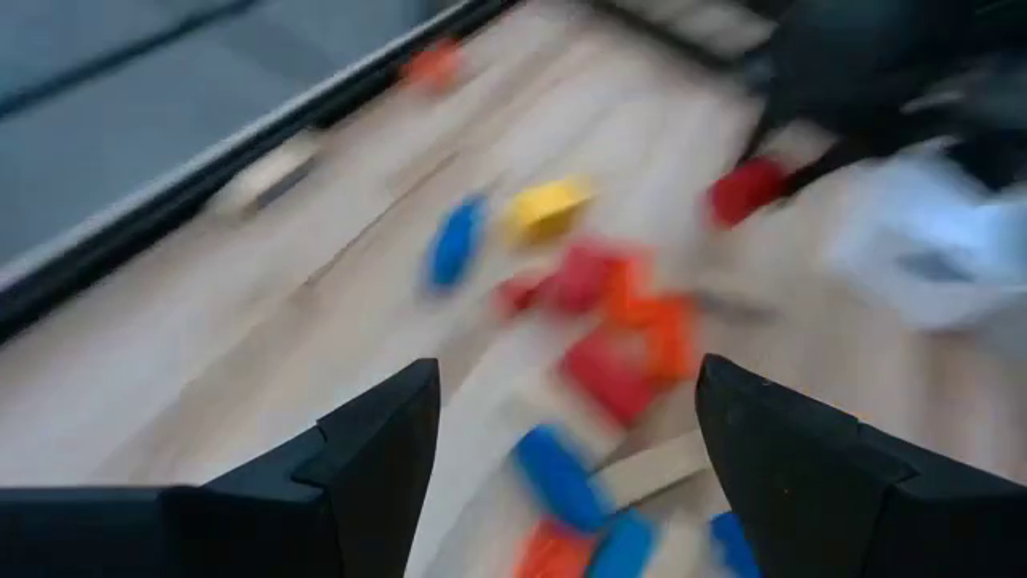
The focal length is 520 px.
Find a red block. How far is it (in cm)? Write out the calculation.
Pixel: (597, 368)
Opposite edges: (575, 343), (643, 412)
Apparent span = √((643 − 575)² + (412 − 343)²) = 97 px
Actual span ≈ 6.1 cm
Depth = focal length × actual span / apparent span = 520 × 6.1 / 97 = 32.7 cm
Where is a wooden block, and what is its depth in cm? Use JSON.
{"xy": [647, 472], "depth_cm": 32.3}
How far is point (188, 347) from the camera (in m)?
0.319
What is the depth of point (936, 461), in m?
0.063
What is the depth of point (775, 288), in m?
0.463
